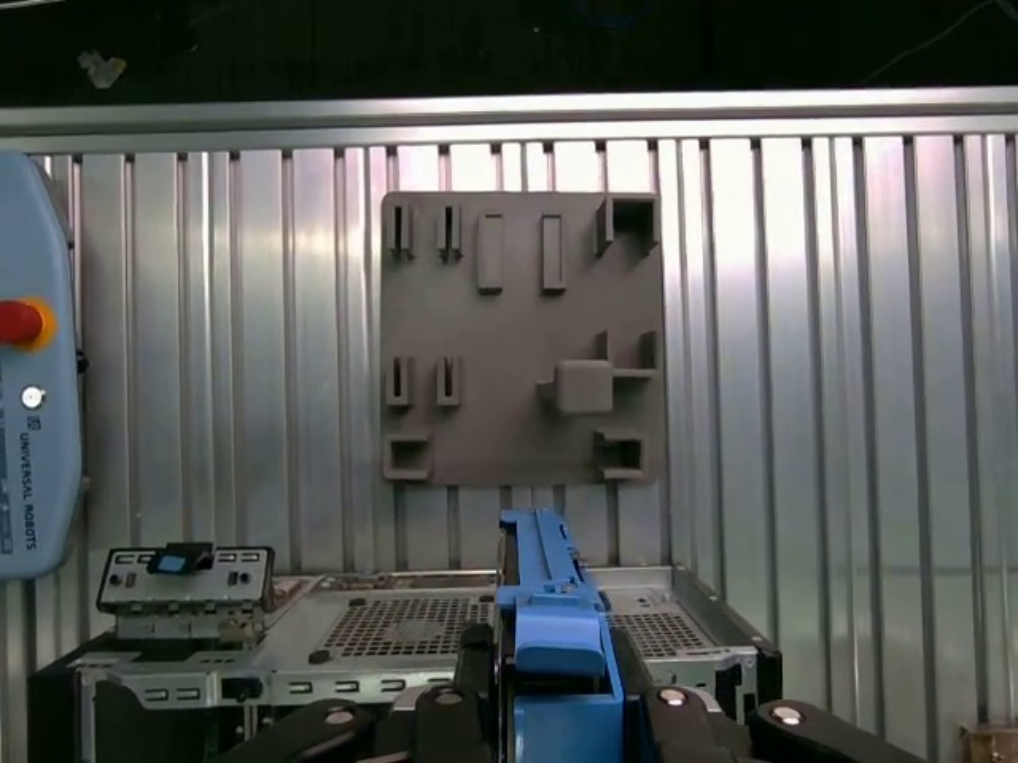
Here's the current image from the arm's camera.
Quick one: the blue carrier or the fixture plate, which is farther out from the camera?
fixture plate
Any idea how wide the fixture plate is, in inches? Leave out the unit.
7.9
